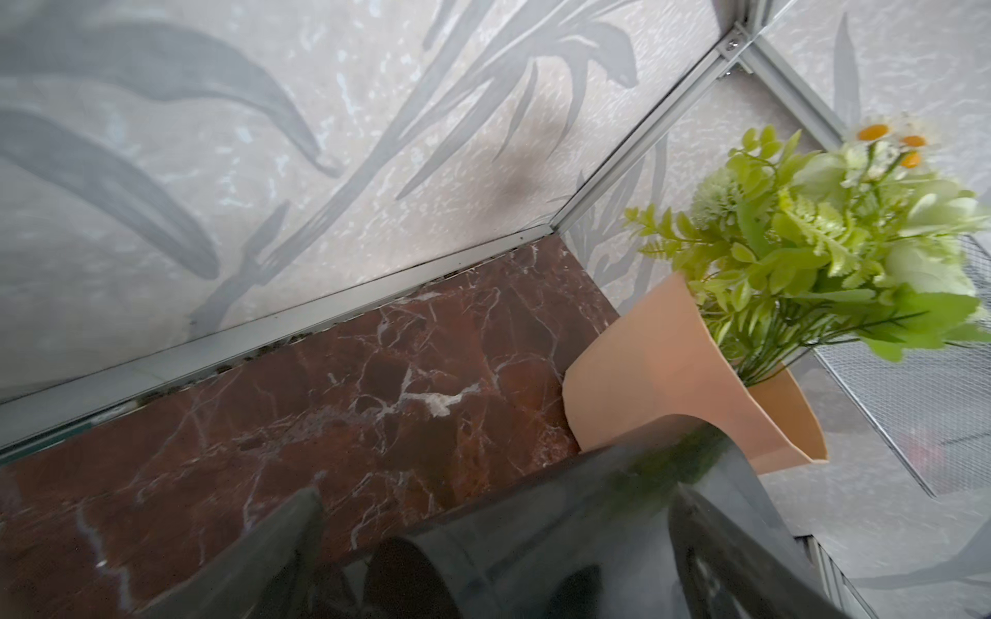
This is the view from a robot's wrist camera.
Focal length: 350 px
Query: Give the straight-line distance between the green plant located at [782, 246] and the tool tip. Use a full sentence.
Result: The Euclidean distance from the gripper fingertips to the green plant located at [782, 246] is 248 millimetres.
